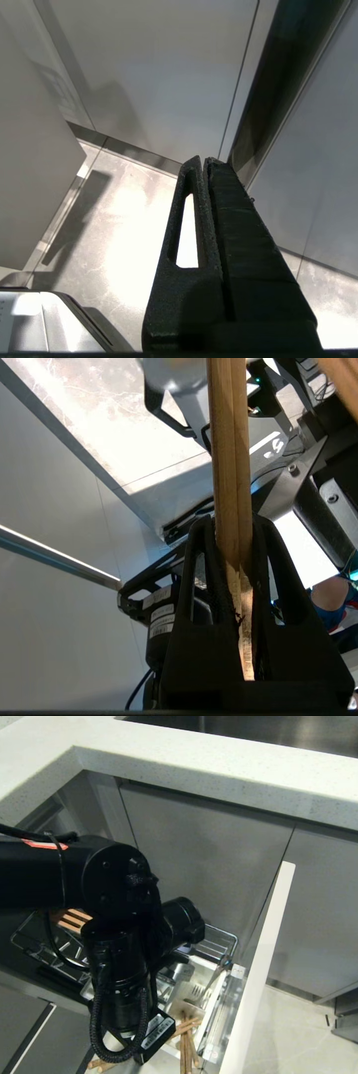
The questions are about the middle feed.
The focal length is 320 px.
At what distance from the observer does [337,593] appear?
1.130 meters

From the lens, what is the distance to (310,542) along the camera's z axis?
13.02 inches

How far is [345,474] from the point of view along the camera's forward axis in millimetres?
274

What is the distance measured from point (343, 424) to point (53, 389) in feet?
2.248

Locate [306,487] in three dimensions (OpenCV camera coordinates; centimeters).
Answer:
(12.5, -4.9, 30.8)

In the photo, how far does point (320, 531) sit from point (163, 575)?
0.195 meters

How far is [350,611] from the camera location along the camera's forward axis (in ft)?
4.407

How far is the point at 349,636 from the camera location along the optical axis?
1.313 m

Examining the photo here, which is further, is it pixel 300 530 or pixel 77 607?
pixel 77 607

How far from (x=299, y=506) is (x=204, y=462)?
2.869 feet

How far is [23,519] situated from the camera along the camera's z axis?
533mm

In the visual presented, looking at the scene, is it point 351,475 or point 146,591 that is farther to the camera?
point 146,591

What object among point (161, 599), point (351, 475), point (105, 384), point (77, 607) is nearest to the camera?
point (351, 475)

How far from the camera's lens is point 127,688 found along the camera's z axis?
591mm

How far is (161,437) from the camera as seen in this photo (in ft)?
3.278

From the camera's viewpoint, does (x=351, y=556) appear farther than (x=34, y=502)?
No

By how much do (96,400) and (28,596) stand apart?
0.561 meters

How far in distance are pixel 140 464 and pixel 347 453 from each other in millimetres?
838

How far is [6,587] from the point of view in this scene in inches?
17.05

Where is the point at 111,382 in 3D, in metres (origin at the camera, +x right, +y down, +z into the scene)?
(-0.163, -0.375, 0.803)

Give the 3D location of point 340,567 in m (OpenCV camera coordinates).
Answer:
(0.188, 0.036, 0.360)

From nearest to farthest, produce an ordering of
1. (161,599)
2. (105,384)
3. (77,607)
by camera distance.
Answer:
(161,599), (77,607), (105,384)
